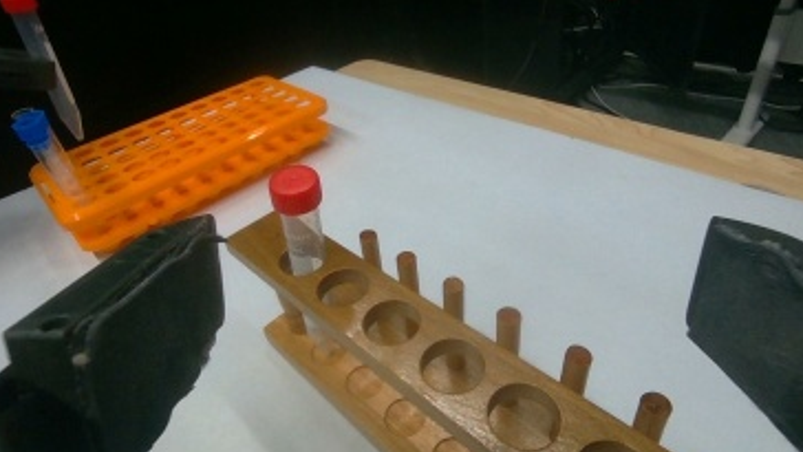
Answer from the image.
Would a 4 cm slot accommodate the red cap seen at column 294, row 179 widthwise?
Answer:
Yes
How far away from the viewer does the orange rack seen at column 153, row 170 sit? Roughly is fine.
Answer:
That's 39 cm.
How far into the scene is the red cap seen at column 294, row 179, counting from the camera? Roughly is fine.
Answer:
Maybe 19 cm.
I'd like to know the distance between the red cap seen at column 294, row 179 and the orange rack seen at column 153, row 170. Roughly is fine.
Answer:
That's roughly 25 cm.
